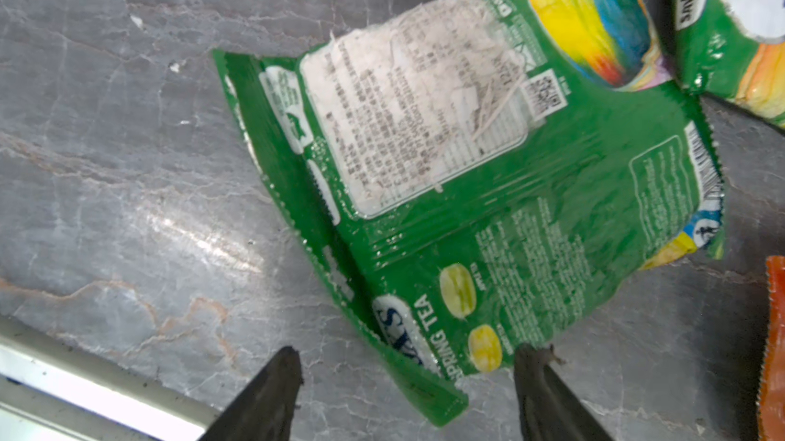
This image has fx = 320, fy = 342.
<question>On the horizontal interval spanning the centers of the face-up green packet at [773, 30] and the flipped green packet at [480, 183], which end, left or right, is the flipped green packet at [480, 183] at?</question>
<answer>left</answer>
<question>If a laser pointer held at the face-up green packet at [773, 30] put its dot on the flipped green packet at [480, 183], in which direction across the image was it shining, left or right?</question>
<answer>left</answer>
